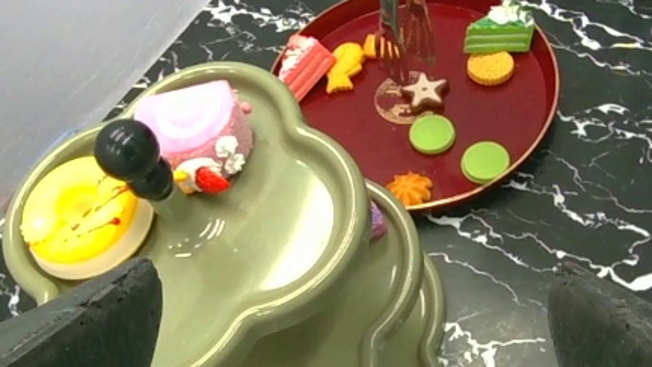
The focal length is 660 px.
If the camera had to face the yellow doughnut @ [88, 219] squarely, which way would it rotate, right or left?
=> Left
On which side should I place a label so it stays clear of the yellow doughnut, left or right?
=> Right
